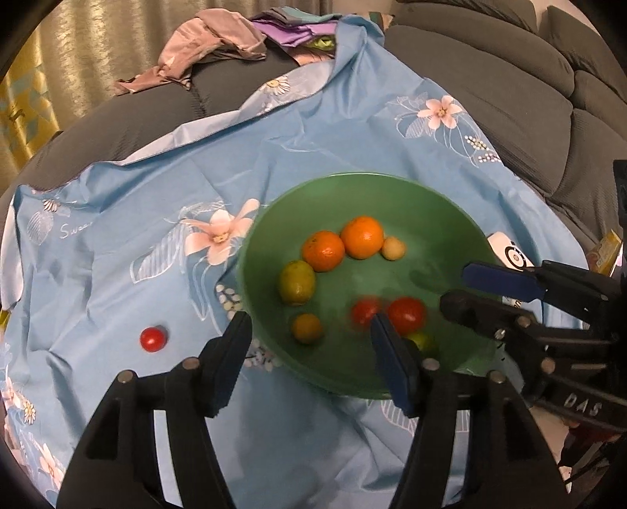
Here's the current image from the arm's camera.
Q1. Of the yellow-green fruit at pixel (296, 283) and the blue flowery cloth at pixel (314, 129), is the latter farther from the camera? True or false?
A1. true

Q2. Is the small red tomato at pixel (152, 339) more distant from the camera than 20 inches? True or false?
A2. false

Q3. In this photo, does the small pale fruit at pixel (393, 248) lie less than 20 inches from the point the shot was taken from? True or false?
A3. true

Q4. I'd like the distance from the camera to the green bowl at pixel (451, 219). In inches, please. No need to be exact.
A4. 8 inches

